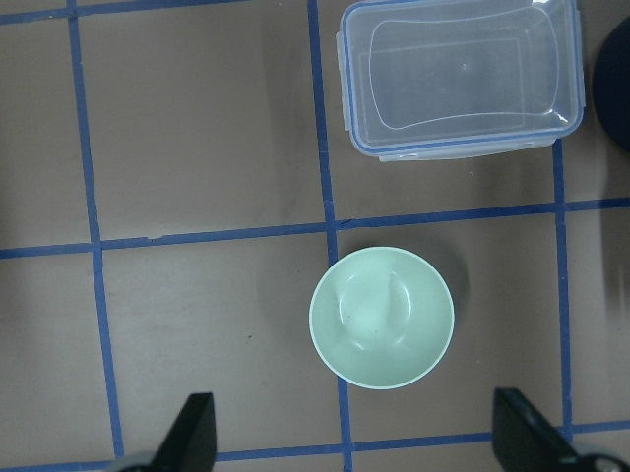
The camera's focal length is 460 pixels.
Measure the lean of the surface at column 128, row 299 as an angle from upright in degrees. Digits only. 90
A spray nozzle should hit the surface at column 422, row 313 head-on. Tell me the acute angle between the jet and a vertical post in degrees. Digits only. 57
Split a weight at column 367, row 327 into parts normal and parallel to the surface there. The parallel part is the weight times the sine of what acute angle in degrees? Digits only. 5
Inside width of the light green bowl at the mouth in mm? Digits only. 126
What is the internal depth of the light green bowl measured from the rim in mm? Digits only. 49
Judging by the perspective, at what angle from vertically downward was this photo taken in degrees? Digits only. 5
